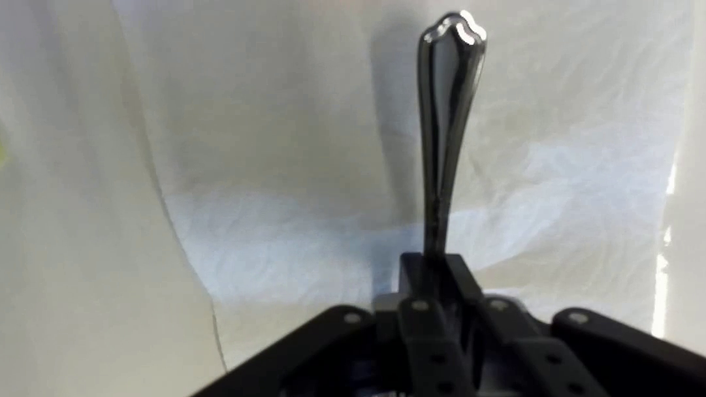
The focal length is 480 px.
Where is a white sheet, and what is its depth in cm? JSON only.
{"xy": [277, 79], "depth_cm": 16.1}
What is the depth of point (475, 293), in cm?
13.7
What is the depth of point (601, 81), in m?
0.156
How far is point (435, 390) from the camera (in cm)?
8.8
